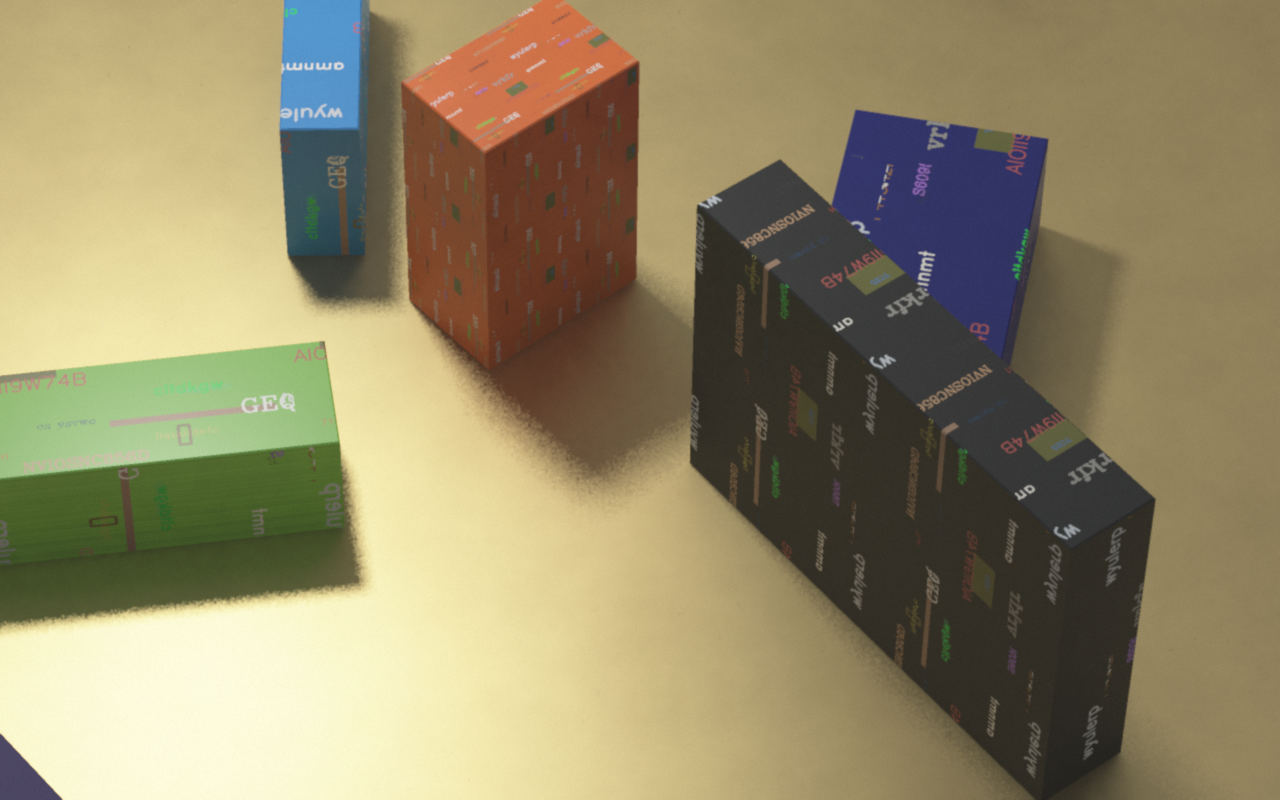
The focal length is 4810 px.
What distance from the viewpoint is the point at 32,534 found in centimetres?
233.2

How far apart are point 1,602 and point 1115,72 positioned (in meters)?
0.677

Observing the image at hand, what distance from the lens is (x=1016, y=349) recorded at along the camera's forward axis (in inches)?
96.42

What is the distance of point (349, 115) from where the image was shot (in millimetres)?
2425

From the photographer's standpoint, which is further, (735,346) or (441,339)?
(441,339)

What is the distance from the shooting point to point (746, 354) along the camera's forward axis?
7.506 feet

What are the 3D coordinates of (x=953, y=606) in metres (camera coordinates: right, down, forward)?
(0.146, 0.096, 2.234)

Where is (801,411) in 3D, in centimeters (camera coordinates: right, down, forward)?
(7.6, 0.5, 226.9)

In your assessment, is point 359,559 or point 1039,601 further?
point 359,559

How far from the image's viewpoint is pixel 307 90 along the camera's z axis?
2437mm

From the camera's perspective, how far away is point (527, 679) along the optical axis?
2.303 metres

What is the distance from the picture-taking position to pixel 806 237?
2243mm

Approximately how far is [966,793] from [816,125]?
447 mm

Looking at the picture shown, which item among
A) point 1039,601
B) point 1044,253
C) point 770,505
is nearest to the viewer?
point 1039,601

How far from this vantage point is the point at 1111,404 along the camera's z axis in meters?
2.425

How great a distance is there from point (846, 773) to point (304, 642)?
27.0 centimetres

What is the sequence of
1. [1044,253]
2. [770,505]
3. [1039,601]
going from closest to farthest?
[1039,601] < [770,505] < [1044,253]

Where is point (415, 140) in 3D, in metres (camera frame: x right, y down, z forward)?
(-0.111, -0.128, 2.370)

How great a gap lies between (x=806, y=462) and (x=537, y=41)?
25.7 cm

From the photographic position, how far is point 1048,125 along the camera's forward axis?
255.7 centimetres

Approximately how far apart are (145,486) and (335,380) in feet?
0.488

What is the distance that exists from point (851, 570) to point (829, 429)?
8.5 cm
